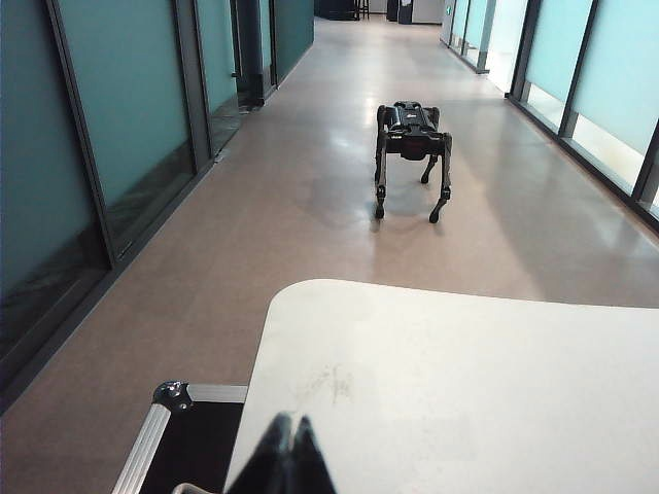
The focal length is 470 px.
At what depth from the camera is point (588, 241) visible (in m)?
2.148

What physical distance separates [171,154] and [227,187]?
377 mm

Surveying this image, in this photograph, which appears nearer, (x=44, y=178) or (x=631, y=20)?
(x=44, y=178)

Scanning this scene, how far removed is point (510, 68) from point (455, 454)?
5.013 meters

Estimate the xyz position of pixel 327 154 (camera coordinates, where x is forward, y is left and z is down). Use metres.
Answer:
(3.090, 0.068, -0.620)

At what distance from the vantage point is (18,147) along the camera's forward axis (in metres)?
1.263

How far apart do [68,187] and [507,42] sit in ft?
15.035

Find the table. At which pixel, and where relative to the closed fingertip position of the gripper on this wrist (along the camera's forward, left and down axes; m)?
(462, 390), offset (0.227, -0.095, 0.060)

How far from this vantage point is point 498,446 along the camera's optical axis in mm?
284

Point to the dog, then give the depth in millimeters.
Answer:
(412, 154), 2152 millimeters

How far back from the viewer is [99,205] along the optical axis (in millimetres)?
1629

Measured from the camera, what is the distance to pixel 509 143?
11.185 feet

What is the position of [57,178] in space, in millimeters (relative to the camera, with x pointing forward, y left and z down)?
(1435, 857, -214)

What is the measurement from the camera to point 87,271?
64.12 inches

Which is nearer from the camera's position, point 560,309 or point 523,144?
point 560,309

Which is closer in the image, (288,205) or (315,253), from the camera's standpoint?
(315,253)

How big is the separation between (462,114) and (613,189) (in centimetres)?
173.4

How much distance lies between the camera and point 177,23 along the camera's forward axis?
2.272 meters

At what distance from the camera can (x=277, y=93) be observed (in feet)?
15.271
